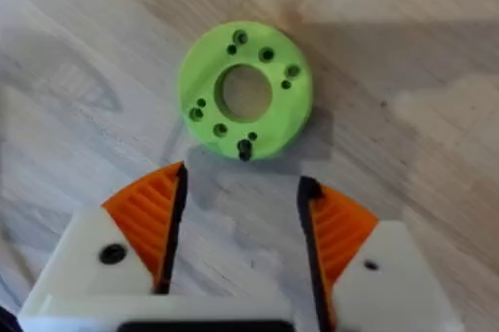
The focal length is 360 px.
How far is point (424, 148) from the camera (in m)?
0.24
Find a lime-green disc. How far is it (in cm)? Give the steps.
Location: (240, 43)
Edges: (196, 42), (292, 138)
Apparent size = √((292 - 196)² + (138 - 42)²) = 136 px
True size ≈ 8.6 cm
Depth = focal length · true size / apparent size = 360 · 8.6 / 136 = 22.8 cm
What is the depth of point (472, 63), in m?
0.22
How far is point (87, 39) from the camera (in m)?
0.26
